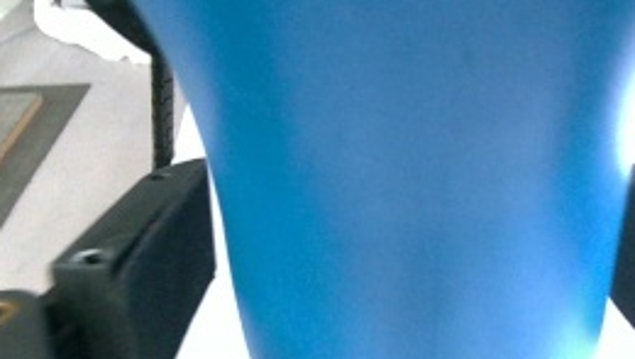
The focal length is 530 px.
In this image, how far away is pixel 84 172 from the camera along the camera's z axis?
54.29 inches

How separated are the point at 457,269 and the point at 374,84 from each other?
0.081ft

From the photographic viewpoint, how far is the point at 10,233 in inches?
48.75

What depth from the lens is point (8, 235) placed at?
123.5 centimetres

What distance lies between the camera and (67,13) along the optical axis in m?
1.96

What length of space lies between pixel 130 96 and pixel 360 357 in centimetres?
168.4

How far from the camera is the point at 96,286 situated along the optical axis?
6.4cm

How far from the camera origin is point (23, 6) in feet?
7.04

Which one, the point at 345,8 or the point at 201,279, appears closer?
the point at 345,8

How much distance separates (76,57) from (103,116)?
0.41 meters

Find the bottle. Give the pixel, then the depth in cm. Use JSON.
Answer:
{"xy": [411, 150], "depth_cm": 5.2}

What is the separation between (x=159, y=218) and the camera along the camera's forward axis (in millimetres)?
77

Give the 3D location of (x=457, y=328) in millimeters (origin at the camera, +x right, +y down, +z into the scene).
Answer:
(17, 18, 64)

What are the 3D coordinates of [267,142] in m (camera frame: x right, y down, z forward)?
(-0.005, -0.004, 0.055)

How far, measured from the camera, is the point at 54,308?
0.216ft

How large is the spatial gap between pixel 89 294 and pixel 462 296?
1.73 inches

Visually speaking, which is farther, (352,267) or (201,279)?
(201,279)

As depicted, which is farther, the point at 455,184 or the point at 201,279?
the point at 201,279
